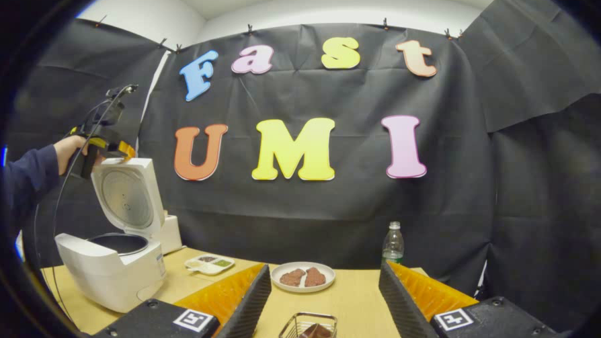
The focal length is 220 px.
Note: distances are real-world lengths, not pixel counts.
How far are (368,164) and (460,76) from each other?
746 millimetres

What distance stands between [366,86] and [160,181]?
1.129 m

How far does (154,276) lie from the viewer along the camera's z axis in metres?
0.390

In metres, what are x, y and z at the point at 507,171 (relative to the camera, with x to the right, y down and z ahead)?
(0.825, -0.010, 0.567)

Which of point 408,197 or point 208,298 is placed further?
point 408,197

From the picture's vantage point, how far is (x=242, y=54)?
1034mm

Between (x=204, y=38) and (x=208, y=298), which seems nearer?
(x=208, y=298)

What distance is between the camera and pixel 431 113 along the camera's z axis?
2.573 ft

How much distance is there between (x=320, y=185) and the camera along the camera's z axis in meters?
0.877

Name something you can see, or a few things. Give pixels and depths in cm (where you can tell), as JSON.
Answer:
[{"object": "rice cooker", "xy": [113, 267]}, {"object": "table", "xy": [362, 319], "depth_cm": 35.9}, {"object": "plate", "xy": [302, 276], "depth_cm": 61.7}, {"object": "bottle", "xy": [392, 245], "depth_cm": 52.8}]

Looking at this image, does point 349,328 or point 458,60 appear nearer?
point 349,328

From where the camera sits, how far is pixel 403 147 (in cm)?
80.5

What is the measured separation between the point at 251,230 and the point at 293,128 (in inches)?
21.60

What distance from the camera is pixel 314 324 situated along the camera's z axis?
271 mm

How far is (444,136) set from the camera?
0.773 metres

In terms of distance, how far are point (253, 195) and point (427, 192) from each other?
0.741 meters

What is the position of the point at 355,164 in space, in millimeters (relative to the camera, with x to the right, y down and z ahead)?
(222, -20, 855)

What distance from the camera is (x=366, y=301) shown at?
44.2 centimetres
